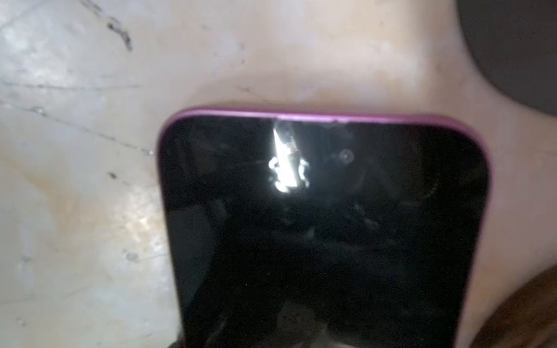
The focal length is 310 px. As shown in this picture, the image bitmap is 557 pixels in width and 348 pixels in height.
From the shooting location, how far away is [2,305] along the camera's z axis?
0.296 ft

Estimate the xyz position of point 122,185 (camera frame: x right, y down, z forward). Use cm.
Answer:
(-3.9, 0.3, 8.1)

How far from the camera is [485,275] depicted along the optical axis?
0.300ft

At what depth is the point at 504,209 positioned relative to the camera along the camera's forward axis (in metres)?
0.09

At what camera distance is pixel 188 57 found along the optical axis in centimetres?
7.2

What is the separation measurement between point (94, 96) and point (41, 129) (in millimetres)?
15

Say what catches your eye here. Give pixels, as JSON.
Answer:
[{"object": "purple-rimmed phone", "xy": [322, 231]}]

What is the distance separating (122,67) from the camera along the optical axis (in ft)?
0.24

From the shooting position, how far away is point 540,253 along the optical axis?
90 millimetres

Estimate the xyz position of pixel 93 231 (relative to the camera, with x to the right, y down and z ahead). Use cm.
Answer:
(-4.8, 1.4, 8.4)

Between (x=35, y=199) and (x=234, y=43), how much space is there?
61 millimetres

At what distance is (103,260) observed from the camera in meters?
0.09

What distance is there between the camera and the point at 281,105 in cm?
7.5

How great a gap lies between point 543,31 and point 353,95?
0.156 feet

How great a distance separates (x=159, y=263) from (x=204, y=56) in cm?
5.3
